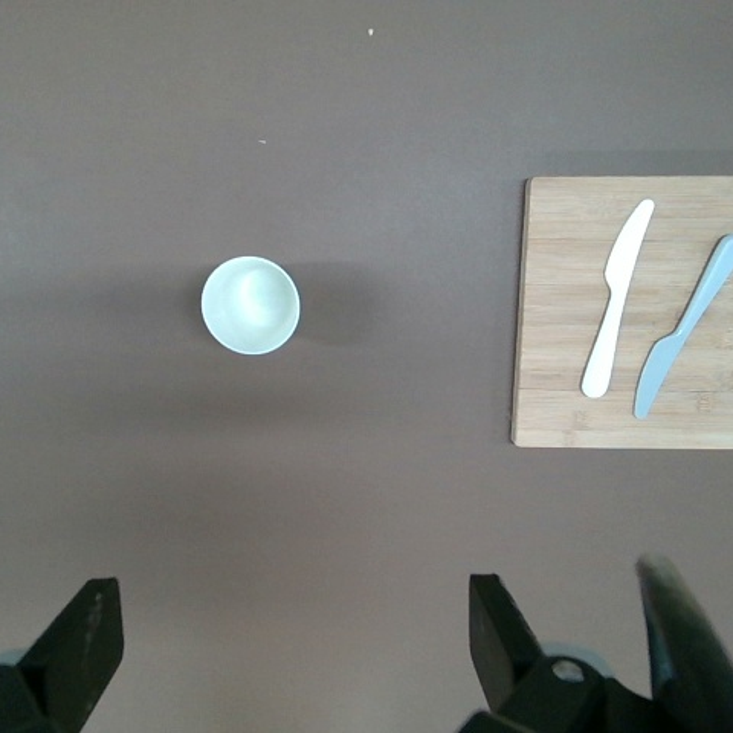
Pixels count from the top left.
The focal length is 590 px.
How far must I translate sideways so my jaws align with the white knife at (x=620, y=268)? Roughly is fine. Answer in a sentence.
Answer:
The left-right offset of the white knife at (x=620, y=268) with respect to the end effector is 26 cm to the right.
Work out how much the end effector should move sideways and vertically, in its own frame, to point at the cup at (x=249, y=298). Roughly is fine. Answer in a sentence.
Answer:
To center the cup at (x=249, y=298) on the tool axis, the gripper moves 6 cm to the left and 8 cm up.
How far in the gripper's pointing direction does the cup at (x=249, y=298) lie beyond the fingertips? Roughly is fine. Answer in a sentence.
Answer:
Along where the gripper points, the separation between its tips and the cup at (x=249, y=298) is 38 cm.
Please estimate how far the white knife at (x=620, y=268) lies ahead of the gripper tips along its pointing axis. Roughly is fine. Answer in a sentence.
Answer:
Depth-wise, along the approach, the white knife at (x=620, y=268) lies in front of the fingers by 35 cm.
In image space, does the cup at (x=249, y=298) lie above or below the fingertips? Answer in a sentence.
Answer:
In the frame, the cup at (x=249, y=298) is above the fingertips.
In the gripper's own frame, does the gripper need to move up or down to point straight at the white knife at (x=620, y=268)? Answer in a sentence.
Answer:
To aim directly at the white knife at (x=620, y=268), the end effector must shift, in its own frame, up.
